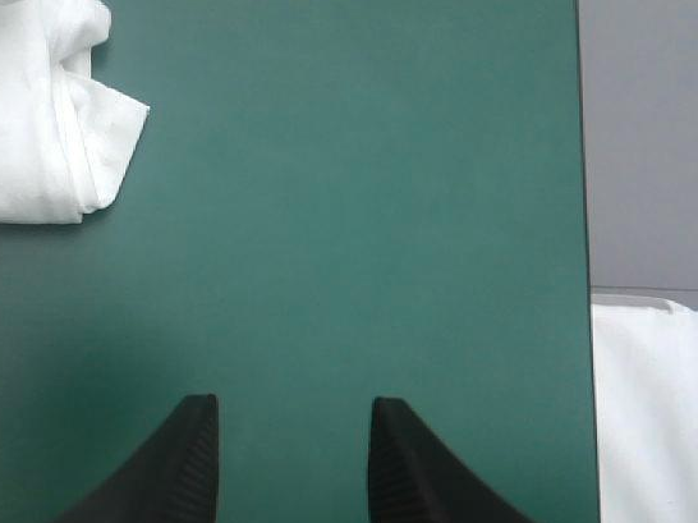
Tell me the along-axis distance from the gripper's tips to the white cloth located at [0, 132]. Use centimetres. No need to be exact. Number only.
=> 15
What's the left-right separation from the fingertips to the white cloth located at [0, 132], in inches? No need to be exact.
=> 4 left
